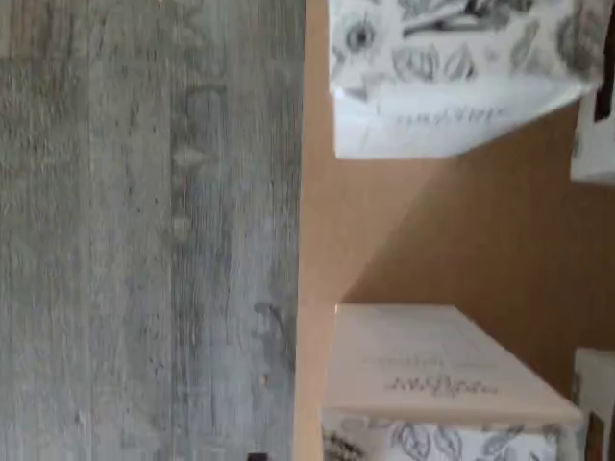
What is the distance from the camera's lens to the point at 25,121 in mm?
391

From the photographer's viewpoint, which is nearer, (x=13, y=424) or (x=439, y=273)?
(x=439, y=273)

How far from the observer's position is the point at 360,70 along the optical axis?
0.136 m

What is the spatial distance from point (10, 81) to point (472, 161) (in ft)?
1.003

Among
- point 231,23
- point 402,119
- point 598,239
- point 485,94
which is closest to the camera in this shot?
point 485,94

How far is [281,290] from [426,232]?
12.1 cm

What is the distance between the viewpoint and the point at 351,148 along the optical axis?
10.41 inches

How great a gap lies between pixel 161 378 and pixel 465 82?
32.9cm

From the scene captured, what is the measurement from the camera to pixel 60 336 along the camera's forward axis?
1.308ft

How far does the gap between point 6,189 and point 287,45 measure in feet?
0.699

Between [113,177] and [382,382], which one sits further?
[113,177]

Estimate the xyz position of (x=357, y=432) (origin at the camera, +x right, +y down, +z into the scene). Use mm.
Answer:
(10, 45, 137)

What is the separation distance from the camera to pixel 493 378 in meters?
0.168

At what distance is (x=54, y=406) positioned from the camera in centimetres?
40.2

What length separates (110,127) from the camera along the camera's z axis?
390 mm

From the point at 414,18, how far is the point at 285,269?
0.274m

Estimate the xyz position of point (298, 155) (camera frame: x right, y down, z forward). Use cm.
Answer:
(-1.2, -5.8, 39.0)

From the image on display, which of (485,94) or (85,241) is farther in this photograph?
(85,241)

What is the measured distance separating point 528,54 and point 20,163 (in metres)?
0.360

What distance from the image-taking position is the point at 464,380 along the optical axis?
0.165 m

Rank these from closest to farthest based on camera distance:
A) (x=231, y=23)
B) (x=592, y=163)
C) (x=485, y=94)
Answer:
(x=485, y=94)
(x=592, y=163)
(x=231, y=23)

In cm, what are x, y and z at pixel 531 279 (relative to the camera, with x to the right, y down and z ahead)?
(11.7, 2.1, 31.5)

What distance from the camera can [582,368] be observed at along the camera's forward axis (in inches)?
11.90
